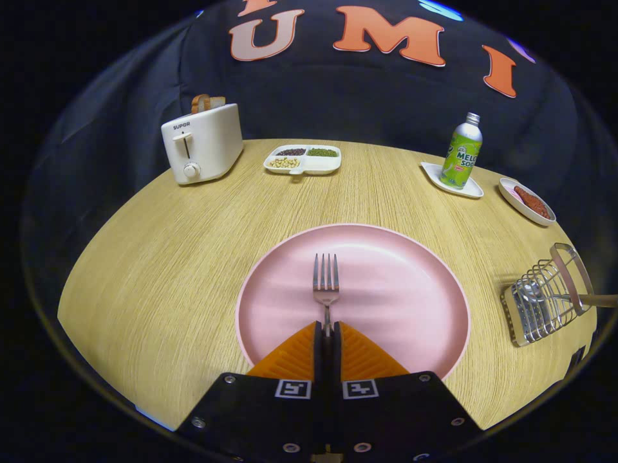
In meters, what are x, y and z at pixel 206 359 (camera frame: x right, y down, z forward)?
(-0.097, 0.131, 0.140)

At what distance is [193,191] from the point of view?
0.36m

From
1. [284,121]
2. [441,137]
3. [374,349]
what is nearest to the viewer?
[374,349]

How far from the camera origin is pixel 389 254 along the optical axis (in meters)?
0.22

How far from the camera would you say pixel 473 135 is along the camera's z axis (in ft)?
0.85

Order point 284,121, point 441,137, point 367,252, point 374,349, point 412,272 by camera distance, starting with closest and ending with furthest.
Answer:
point 374,349 → point 412,272 → point 367,252 → point 441,137 → point 284,121

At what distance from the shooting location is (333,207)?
307 millimetres

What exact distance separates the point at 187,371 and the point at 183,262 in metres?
0.15

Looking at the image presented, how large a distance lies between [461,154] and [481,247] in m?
0.22

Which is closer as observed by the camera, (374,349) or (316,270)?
(374,349)

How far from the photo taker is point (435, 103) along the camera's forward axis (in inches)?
17.11

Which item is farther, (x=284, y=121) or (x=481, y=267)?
(x=284, y=121)

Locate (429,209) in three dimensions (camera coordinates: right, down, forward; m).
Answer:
(0.195, -0.043, 0.303)

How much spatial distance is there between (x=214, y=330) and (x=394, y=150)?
2.013ft

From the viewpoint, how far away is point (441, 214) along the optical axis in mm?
293

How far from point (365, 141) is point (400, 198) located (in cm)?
38.6

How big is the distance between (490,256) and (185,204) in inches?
20.00

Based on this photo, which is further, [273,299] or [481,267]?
[481,267]

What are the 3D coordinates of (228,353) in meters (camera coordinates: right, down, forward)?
(-0.075, 0.122, 0.148)

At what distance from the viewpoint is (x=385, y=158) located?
0.47 meters

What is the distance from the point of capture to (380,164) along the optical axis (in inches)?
17.25

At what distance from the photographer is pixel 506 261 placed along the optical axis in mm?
208

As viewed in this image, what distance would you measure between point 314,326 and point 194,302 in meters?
0.14
